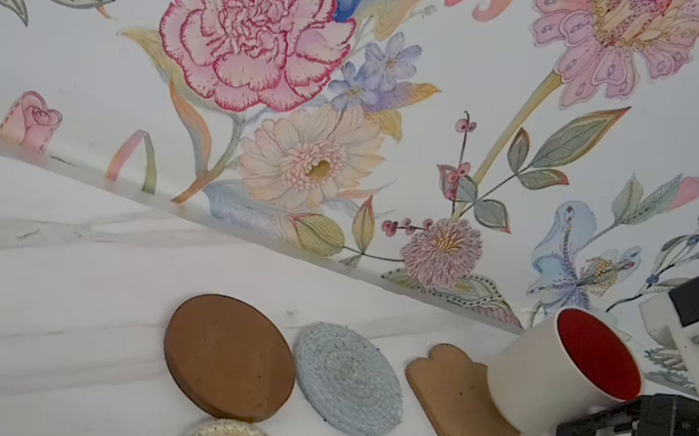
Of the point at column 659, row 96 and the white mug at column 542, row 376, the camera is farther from the point at column 659, row 96.
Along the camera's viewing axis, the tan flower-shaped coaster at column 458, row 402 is 0.536 m out.
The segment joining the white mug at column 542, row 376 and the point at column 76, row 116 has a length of 0.449 m.
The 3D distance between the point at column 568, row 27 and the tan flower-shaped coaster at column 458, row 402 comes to 0.308 m.
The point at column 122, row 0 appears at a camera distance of 0.451 m.
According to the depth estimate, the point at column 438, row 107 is 0.572 m from the camera.
